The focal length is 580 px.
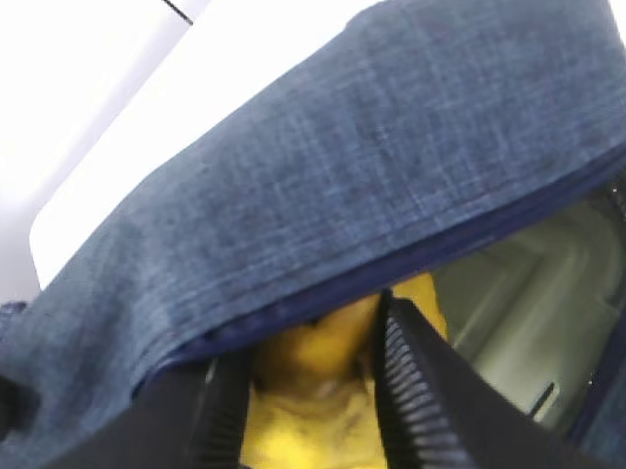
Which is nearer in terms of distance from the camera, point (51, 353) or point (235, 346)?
point (235, 346)

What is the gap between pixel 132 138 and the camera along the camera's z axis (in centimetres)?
64.6

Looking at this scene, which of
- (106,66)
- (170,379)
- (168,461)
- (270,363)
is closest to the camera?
(168,461)

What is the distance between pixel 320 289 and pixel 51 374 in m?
0.066

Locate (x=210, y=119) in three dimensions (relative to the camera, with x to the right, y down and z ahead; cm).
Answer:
(-10.2, -11.4, 56.8)

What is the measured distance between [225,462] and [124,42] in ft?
2.100

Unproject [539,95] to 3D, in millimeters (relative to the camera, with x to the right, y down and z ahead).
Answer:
(37, -23, 95)

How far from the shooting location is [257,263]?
0.301 feet

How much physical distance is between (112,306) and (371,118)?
57 millimetres

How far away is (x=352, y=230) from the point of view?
93 mm

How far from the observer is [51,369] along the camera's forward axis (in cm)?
12.0

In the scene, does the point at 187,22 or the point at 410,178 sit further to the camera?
the point at 187,22

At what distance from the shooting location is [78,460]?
0.221 ft

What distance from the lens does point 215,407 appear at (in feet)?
0.267

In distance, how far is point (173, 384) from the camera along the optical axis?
0.280ft

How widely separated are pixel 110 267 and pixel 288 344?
0.119 ft

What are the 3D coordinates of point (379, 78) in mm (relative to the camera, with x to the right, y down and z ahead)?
(11, -26, 96)

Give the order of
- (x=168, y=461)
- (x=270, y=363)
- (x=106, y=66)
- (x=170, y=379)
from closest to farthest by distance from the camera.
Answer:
1. (x=168, y=461)
2. (x=170, y=379)
3. (x=270, y=363)
4. (x=106, y=66)

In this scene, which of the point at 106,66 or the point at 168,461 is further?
the point at 106,66

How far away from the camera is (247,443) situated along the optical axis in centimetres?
12.3

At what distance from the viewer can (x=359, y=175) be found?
0.094 meters

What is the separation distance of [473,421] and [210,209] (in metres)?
0.051
